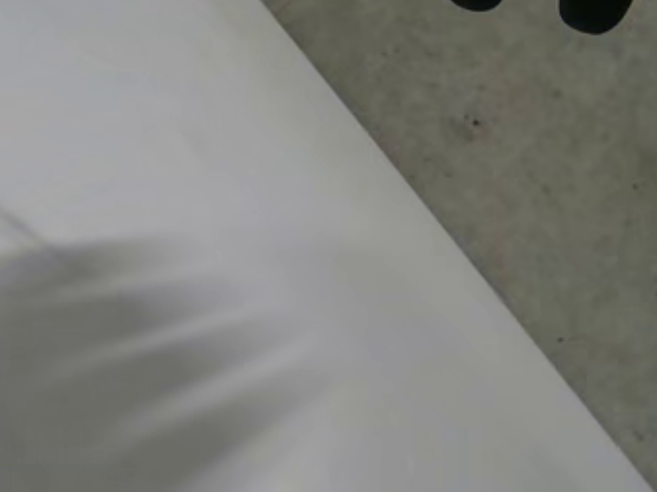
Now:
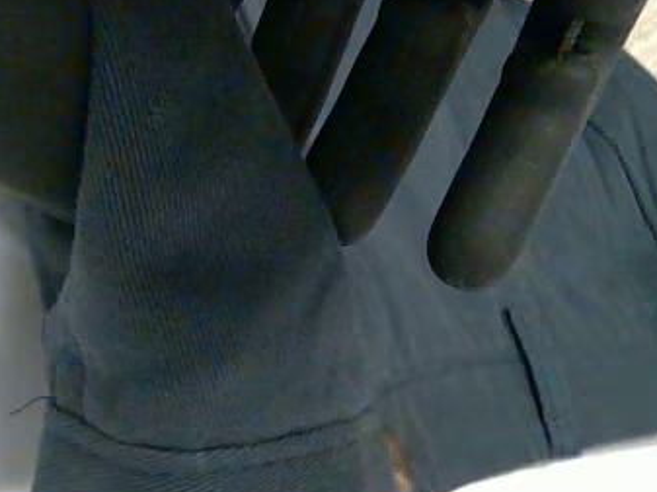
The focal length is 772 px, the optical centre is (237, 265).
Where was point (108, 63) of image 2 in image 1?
out of view
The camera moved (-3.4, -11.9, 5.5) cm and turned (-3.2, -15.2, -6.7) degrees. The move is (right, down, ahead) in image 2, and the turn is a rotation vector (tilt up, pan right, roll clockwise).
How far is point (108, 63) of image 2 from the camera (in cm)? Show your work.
Same point in image 1: out of view, so can't triangulate
Depth ~ 8.5 cm
